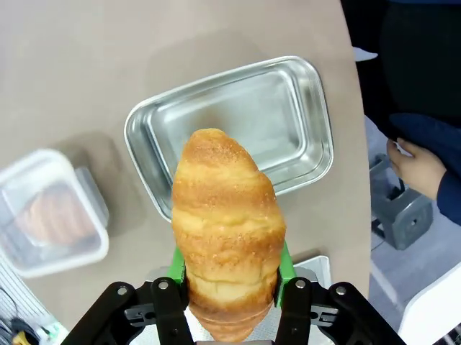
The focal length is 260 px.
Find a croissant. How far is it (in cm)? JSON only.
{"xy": [224, 201], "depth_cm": 10.3}
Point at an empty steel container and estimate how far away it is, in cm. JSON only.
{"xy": [288, 115], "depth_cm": 28.0}
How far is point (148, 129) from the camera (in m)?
0.268
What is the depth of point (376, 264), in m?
1.668
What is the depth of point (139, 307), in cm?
9.1
